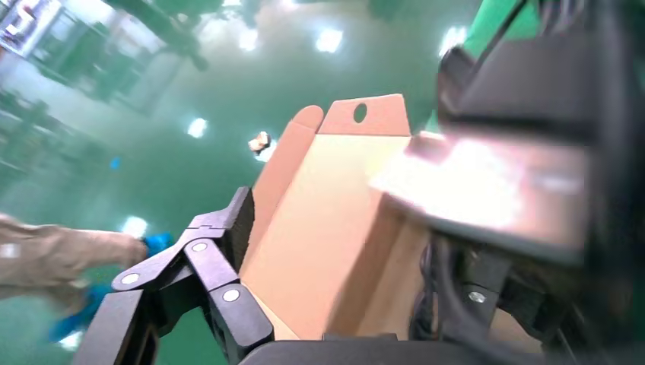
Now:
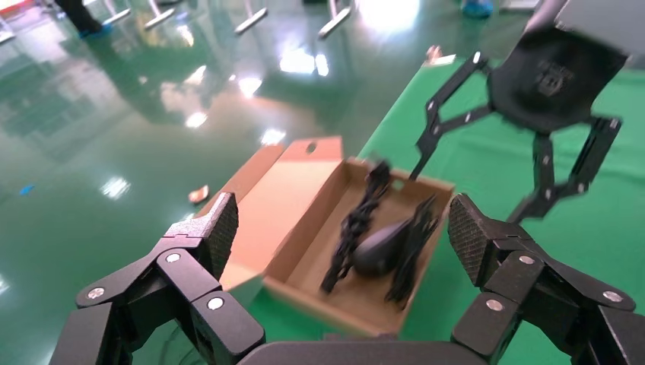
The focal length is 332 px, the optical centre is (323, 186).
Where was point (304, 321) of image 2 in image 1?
out of view
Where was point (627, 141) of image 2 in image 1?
out of view
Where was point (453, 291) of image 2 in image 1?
out of view
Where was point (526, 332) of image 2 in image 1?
out of view
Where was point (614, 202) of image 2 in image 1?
out of view
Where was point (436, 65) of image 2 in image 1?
out of view
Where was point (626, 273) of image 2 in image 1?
out of view
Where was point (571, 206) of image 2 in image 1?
out of view
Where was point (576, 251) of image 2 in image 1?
out of view
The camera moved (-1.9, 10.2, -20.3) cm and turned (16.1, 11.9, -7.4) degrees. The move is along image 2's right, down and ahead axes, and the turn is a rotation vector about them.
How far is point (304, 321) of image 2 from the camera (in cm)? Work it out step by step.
In image 1: out of view, so can't triangulate
Depth by eye ~ 43.7 cm
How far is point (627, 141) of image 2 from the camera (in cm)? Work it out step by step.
In image 1: out of view, so can't triangulate
Depth by eye ~ 52.3 cm
